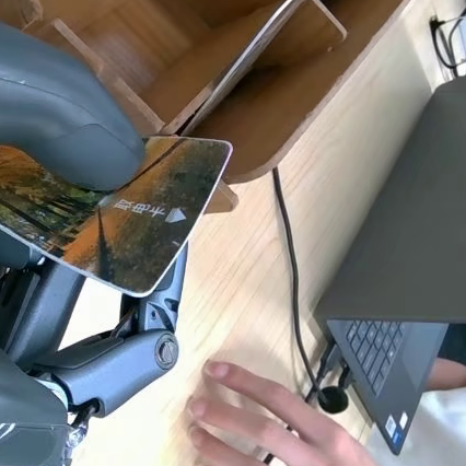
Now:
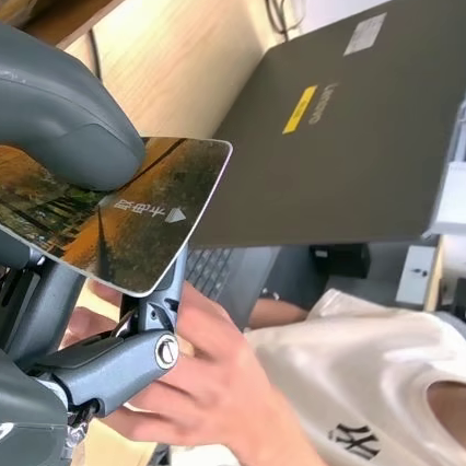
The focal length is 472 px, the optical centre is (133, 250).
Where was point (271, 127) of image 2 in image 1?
[461, 176]
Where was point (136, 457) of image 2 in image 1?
out of view
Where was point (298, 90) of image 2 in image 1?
out of view
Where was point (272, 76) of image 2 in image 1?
[446, 116]
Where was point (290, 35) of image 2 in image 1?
[461, 70]
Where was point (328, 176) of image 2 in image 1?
out of view
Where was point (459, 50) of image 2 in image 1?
out of view
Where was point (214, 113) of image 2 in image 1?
[382, 160]
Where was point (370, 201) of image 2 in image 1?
out of view
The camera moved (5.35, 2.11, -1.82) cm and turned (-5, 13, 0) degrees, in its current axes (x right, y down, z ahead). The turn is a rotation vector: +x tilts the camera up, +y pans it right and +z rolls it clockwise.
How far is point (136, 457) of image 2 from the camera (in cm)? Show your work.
Same point in image 1: out of view, so can't triangulate
Depth ≈ 52.5 cm
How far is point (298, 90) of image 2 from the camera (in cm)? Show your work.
Same point in image 1: out of view, so can't triangulate
Depth ≈ 51.4 cm
